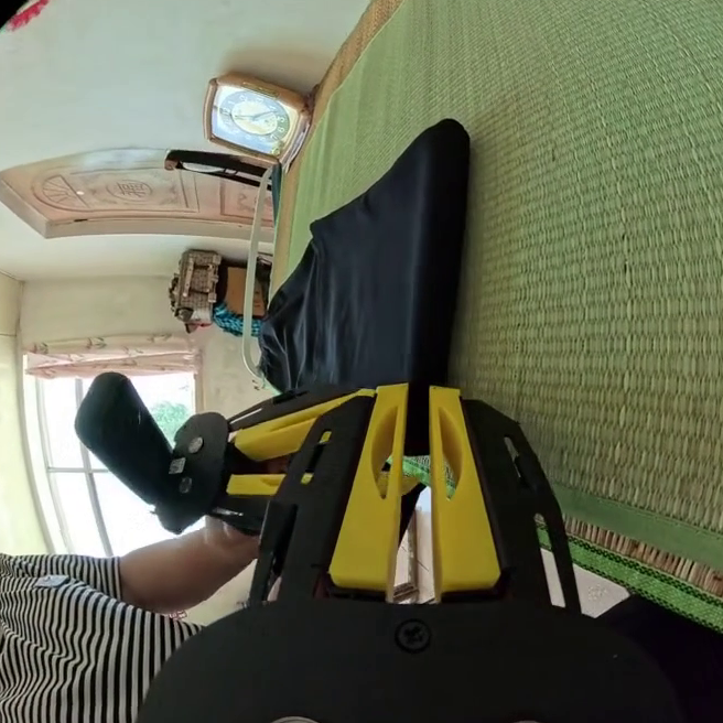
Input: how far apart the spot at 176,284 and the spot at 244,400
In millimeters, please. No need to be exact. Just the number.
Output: 1264
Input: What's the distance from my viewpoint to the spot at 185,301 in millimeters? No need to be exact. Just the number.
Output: 2100
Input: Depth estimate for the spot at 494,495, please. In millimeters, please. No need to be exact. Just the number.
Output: 68
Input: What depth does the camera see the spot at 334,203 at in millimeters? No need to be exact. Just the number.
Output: 475
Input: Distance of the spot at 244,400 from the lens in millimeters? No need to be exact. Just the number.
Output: 3001
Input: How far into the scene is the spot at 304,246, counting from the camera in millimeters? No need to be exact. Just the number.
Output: 633
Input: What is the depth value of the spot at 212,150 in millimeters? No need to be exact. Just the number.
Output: 1067
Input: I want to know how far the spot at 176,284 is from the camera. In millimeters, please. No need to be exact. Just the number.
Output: 2314
